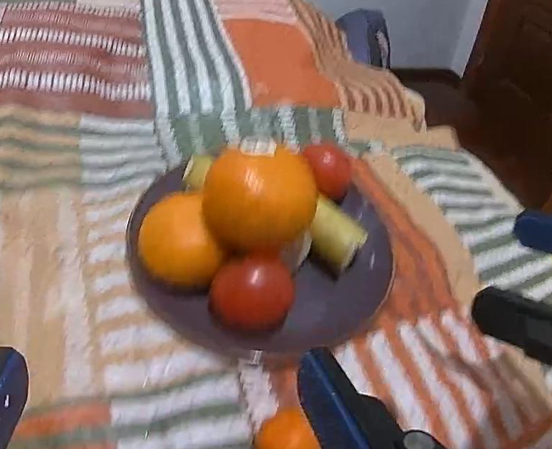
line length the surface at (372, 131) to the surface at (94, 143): 325 millimetres
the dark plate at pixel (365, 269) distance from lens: 314 millimetres
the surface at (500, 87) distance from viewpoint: 1897 millimetres
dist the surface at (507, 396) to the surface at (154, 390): 236 millimetres
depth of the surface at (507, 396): 257 millimetres
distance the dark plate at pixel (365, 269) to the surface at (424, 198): 118 millimetres
